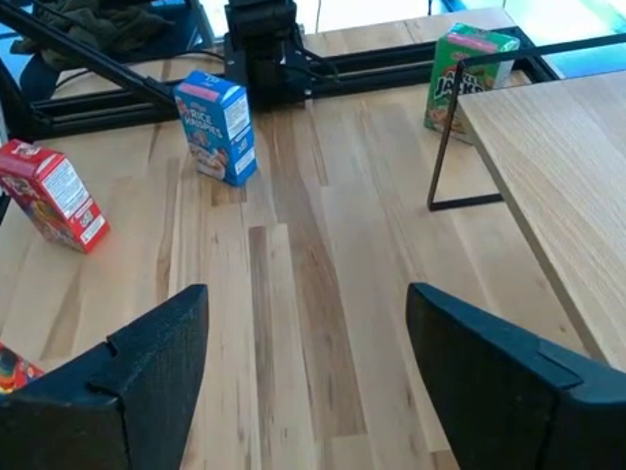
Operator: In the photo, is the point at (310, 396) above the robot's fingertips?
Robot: No.
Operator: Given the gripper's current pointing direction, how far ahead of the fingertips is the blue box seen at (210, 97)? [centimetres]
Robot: 38.4 cm in the pointing direction.
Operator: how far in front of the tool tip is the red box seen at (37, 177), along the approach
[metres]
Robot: 0.314 m along the approach axis.
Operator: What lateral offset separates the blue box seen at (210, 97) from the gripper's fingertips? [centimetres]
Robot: Estimate: 7.5 cm to the left.
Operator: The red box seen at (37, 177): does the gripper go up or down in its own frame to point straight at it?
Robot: It's down.
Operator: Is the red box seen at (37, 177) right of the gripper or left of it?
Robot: Left, I think.
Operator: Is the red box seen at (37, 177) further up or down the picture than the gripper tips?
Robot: In the picture, the red box seen at (37, 177) appears further up.
